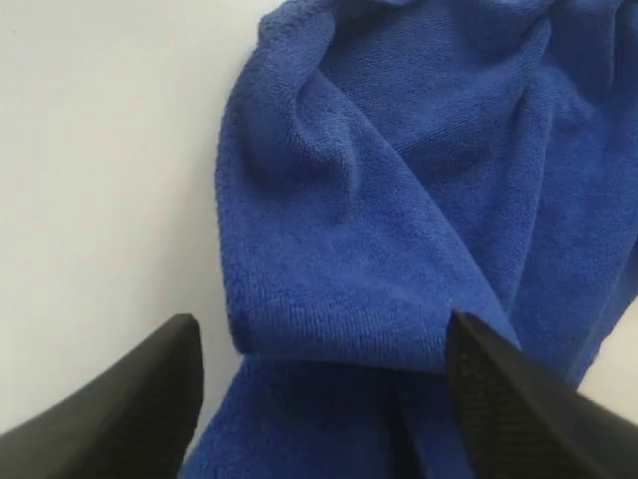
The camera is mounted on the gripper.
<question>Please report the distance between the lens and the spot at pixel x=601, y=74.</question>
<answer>About 25.0 centimeters.</answer>
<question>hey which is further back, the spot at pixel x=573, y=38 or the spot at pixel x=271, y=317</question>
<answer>The spot at pixel x=573, y=38.</answer>
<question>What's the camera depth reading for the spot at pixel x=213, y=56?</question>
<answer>About 20.0 centimeters.</answer>
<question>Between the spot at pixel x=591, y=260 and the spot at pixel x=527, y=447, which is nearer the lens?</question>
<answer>The spot at pixel x=527, y=447.</answer>
